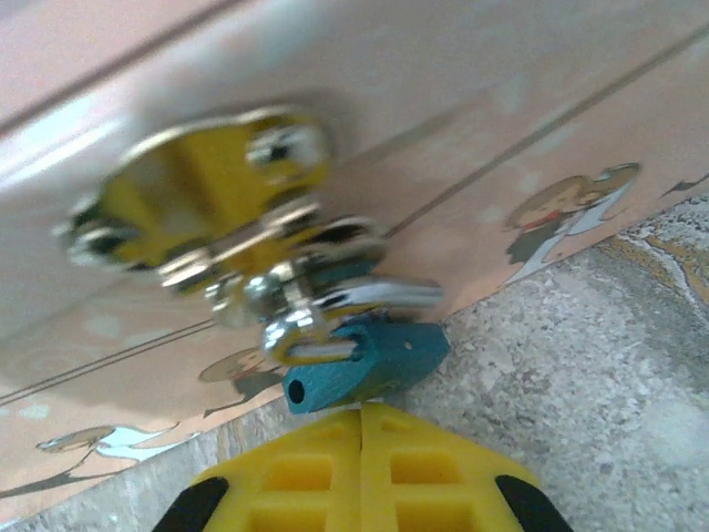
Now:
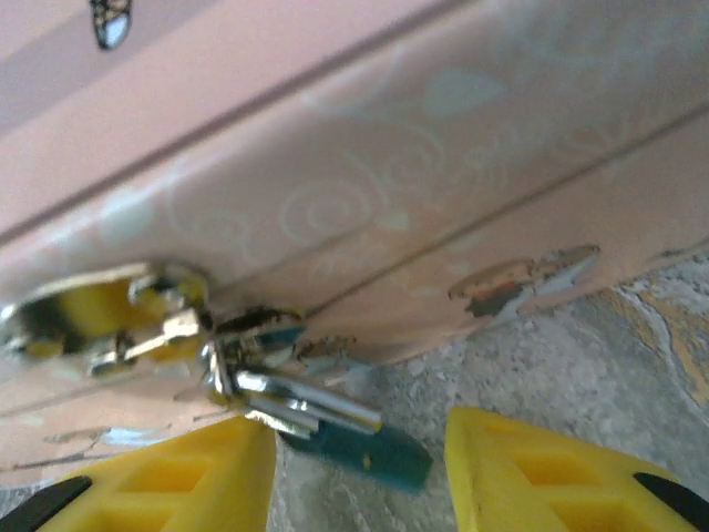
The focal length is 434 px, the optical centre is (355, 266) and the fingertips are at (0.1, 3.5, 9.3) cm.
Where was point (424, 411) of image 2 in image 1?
[459, 386]
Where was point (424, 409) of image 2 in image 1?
[459, 383]
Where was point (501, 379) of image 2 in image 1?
[532, 339]
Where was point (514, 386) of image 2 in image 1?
[546, 344]
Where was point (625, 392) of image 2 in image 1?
[654, 332]
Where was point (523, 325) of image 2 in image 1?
[543, 284]
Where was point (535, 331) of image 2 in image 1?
[556, 288]
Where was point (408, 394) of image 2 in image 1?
[438, 370]
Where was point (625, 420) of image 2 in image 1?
[661, 358]
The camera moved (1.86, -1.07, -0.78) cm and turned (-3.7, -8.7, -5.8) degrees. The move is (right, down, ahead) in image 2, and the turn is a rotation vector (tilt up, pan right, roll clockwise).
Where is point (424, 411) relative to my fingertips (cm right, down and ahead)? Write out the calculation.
In image 1: (459, 386)
Lens distortion: small
Corrected for the turn = (459, 386) rotated by (3.7, 8.7, 5.8) degrees = (517, 375)
Disparity in x = 517 − 424 = 93 px
Pixels from centre = 517 − 355 = 162 px
Depth = (focal length × move right − pixels from centre × move ahead) / disparity = (434 × 1.86 − 162 × (-0.78)) / 93 = (807.24 − (-126.36)) / 93 = 933.6 / 93 = 10.0 cm
Right of the camera = (x − centre x) × depth / focal length = (424 − 355) × 10.0 / 434 = 1.6 cm
Down from the camera = (y − centre y) × depth / focal length = (411 − 266) × 10.0 / 434 = 3.3 cm
Offset = (right, down, depth) − fingertips = (1.6, 3.3, 10.0) − (0.1, 3.5, 9.3) = (1.5, -0.2, 0.7) cm
Between the fingers? maybe
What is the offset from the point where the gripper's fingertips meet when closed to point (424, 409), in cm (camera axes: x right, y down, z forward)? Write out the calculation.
In image 1: (459, 383)
Lens distortion: small
Corrected for the turn = (459, 383) rotated by (3.7, 8.7, 5.8) degrees = (518, 372)
Disparity in x = 518 − 424 = 94 px
Pixels from centre = 518 − 355 = 163 px
Depth = (focal length × move right − pixels from centre × move ahead) / disparity = (434 × 1.86 − 163 × (-0.78)) / 94 = (807.24 − (-127.14)) / 94 = 934.38 / 94 = 9.9 cm
Right of the camera = (x − centre x) × depth / focal length = (424 − 355) × 9.9 / 434 = 1.6 cm
Down from the camera = (y − centre y) × depth / focal length = (409 − 266) × 9.9 / 434 = 3.3 cm
Offset = (right, down, depth) − fingertips = (1.6, 3.3, 9.9) − (0.1, 3.5, 9.3) = (1.5, -0.2, 0.6) cm
Between the fingers? maybe
